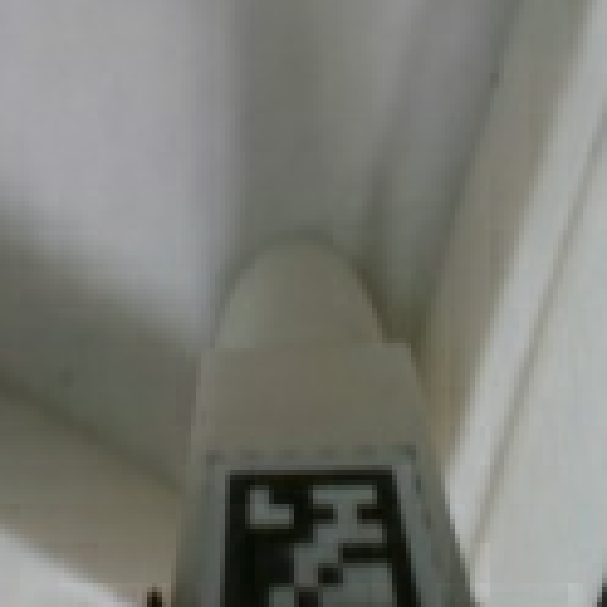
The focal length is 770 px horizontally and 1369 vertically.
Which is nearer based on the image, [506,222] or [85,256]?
[506,222]

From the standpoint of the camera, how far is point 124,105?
0.452 ft

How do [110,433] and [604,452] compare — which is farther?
[110,433]

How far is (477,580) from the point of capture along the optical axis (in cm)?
13.0

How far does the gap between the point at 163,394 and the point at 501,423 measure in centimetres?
6.3

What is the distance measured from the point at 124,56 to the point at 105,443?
0.043 m

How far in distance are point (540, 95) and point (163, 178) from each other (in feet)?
0.215

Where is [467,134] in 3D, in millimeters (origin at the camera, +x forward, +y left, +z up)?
(144, -30, 18)

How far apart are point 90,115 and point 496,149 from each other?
72 millimetres

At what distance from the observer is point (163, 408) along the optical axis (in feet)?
0.491

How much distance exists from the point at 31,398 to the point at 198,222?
0.038 metres

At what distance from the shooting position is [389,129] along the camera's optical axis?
142mm

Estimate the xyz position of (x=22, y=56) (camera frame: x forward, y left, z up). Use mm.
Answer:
(135, 50, 25)

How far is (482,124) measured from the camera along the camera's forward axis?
0.143 meters

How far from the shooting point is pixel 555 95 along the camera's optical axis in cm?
11.6

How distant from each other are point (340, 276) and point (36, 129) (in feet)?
0.187

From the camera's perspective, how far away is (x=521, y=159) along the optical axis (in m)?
0.122

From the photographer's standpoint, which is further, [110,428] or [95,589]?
[110,428]

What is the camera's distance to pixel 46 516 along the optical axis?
0.431ft

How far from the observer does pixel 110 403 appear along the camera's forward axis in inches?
5.85

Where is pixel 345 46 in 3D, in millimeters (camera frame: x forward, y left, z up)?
(139, -7, 26)
